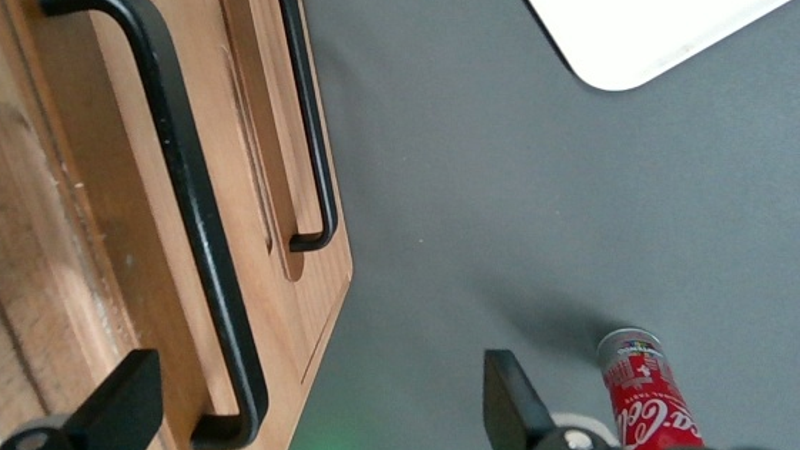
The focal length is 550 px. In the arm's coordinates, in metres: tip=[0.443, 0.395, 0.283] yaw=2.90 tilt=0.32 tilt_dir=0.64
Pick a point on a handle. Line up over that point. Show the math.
Handle: at (218, 432)
Spot straight below the gripper: (417, 102)
Gap right in the picture ≈ -0.047 m
Gap up in the picture ≈ -0.060 m
Picture right, in the arm's axes = (cos(yaw), sin(yaw)) = (cos(2.90), sin(2.90)) = (-0.971, 0.239)
Picture up, in the arm's axes = (-sin(yaw), cos(yaw)) = (-0.239, -0.971)
Move = gap right × picture right + gap up × picture up = -0.047 × (-0.971, 0.239) + (-0.060) × (-0.239, -0.971) = (0.060, 0.047) m
New position = tip + move = (0.443, 0.395) + (0.060, 0.047) = (0.503, 0.442) m
Distance to move = √(0.060² + 0.047²) = 0.076 m
Lined up before moving (within 0.02 m)? 0.076 ≥ 0.02, so no
